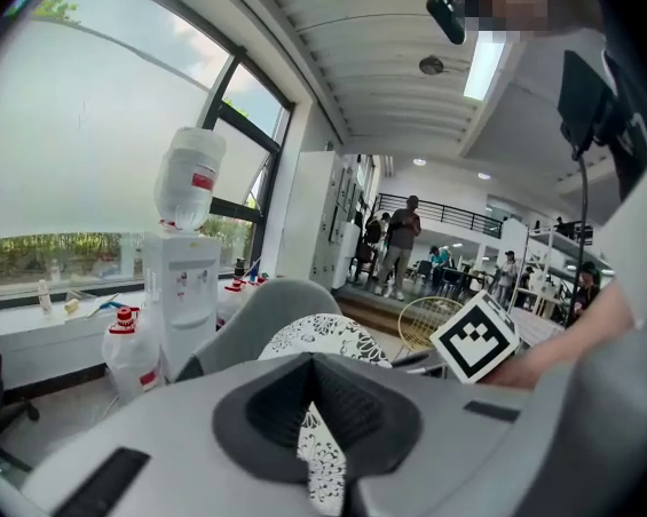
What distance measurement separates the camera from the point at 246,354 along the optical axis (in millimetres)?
456

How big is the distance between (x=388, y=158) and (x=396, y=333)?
5.743 m

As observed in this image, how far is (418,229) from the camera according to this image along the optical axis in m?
2.521

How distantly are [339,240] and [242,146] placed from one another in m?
1.542

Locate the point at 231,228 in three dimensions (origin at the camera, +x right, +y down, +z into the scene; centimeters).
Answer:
(-94.8, -32.8, 165.5)

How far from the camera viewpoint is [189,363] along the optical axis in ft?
0.898

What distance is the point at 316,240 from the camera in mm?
1660

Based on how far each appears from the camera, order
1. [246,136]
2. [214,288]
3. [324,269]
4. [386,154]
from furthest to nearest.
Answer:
[386,154] → [324,269] → [246,136] → [214,288]

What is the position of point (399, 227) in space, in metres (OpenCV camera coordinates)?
(1.171, -0.496, 2.575)

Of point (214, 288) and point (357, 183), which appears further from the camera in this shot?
point (357, 183)

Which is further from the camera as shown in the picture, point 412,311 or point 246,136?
point 412,311

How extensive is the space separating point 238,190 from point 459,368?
1967mm

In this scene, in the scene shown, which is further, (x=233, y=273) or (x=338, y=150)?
(x=338, y=150)

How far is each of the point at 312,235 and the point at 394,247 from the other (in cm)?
155.3

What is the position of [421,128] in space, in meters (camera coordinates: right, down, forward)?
(1.424, -1.877, 2.015)

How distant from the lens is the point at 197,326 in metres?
0.717

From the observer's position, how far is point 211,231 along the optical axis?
144.4cm

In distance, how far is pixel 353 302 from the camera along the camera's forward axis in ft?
8.153

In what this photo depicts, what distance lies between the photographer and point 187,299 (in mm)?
661

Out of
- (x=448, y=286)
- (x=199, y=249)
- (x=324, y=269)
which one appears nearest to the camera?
(x=199, y=249)

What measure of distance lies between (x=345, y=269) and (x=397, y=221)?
1.112 meters

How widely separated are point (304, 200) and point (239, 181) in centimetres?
69.0

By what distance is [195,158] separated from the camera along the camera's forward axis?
1.900 feet
